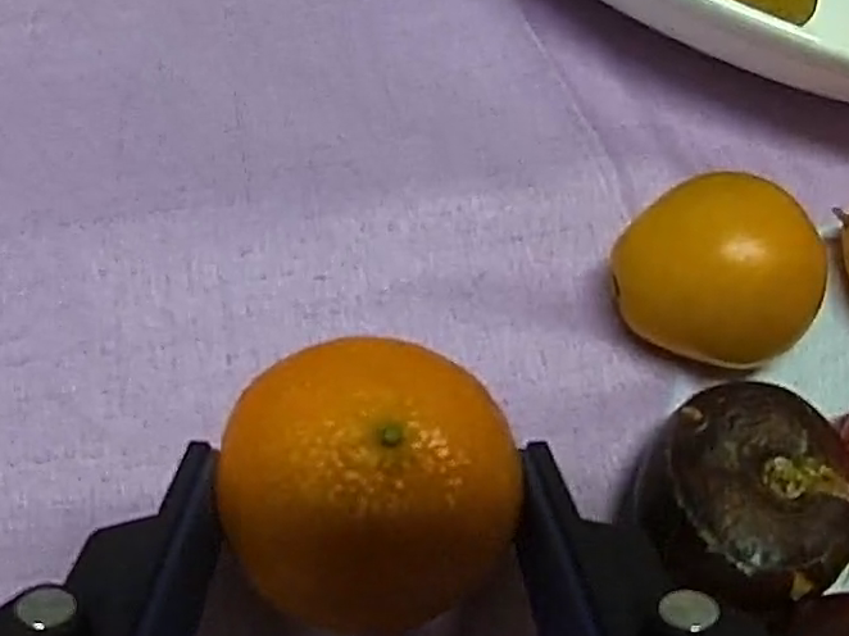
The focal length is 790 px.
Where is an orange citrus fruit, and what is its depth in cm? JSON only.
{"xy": [367, 477], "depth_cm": 9.7}
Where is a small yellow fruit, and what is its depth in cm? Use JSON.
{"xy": [723, 263], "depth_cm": 12.6}
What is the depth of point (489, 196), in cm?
16.6
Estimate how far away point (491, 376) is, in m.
0.14
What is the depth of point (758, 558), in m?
0.10
